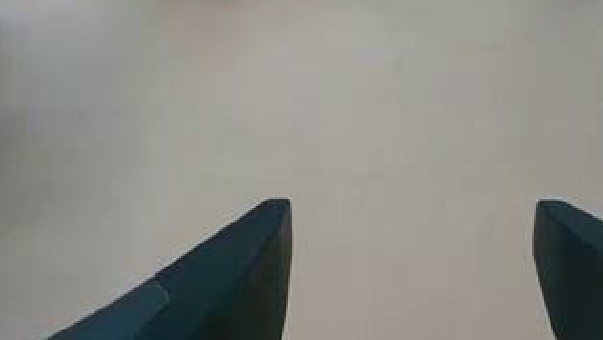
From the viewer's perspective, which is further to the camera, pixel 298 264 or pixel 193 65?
pixel 193 65

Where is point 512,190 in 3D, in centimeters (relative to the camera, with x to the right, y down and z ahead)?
(10.8, 1.0, 31.0)

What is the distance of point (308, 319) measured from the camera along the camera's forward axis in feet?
0.869

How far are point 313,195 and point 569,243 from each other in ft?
0.768

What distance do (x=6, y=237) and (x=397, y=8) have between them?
31.4 cm

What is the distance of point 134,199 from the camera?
0.330 meters

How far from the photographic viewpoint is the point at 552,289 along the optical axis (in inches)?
3.78

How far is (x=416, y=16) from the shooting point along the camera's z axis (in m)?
0.465

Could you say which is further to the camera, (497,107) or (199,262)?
(497,107)

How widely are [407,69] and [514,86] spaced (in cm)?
7.1

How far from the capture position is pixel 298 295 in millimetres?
274

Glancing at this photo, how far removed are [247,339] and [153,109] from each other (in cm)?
32.8

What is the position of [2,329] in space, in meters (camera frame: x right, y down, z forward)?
(-0.124, 0.066, 0.276)

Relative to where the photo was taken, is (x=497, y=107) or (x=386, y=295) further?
(x=497, y=107)

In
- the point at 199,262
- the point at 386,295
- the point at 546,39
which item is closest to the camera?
the point at 199,262

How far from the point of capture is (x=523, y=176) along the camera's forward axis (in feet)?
1.039

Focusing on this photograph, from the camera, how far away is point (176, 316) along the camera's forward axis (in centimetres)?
6.7

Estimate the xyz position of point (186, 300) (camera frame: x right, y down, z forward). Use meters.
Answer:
(-0.012, 0.014, 0.070)

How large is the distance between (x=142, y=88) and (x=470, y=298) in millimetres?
253

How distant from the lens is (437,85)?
38.9 cm

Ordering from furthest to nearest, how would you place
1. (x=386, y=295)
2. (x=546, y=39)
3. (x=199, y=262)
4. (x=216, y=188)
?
(x=546, y=39)
(x=216, y=188)
(x=386, y=295)
(x=199, y=262)

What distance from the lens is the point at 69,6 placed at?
0.515m

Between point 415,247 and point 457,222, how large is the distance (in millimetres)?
26
